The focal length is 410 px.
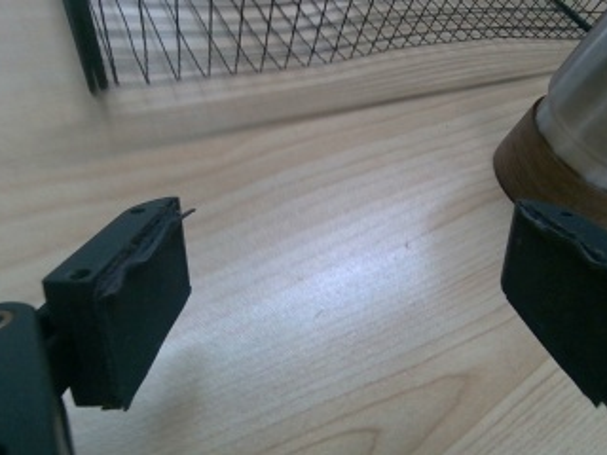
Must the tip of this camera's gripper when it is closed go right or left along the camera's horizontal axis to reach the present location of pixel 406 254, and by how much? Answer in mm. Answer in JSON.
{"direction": "right", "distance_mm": 33}

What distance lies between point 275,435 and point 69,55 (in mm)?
184

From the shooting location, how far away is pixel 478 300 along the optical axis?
16.2 cm

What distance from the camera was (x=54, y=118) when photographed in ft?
0.56

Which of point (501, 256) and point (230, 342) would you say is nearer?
point (230, 342)

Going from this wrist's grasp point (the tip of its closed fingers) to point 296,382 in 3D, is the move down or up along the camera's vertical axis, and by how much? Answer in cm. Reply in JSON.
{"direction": "down", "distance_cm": 5.5}

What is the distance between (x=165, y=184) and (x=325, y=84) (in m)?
0.10

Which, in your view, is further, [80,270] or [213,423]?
[213,423]

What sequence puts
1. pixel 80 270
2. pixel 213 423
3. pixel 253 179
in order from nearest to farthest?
pixel 80 270
pixel 213 423
pixel 253 179

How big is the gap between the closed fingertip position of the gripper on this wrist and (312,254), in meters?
0.06

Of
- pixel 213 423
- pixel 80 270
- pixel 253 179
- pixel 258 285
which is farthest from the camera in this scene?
pixel 253 179

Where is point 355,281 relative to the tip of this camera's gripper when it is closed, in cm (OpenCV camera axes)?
(1.1, 2.5, 4.9)

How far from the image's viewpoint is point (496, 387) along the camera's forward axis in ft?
0.47

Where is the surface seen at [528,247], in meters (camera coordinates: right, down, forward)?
(0.051, 0.004, 0.090)

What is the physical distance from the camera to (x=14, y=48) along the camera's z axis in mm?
187

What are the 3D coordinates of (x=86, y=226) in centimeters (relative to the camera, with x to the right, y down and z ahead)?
(-7.7, 0.0, 14.8)

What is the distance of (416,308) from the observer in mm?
156

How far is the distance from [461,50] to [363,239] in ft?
0.56

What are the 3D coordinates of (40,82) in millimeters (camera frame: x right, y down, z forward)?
(-112, -62, 179)

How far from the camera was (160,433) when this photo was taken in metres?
0.12

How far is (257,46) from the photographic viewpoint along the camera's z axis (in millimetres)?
222

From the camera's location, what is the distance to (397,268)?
16.4cm

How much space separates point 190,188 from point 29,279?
0.06 metres

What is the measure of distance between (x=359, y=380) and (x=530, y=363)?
0.07 m

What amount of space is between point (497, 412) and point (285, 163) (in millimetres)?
126

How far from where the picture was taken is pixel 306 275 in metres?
0.15

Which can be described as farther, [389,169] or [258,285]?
[389,169]
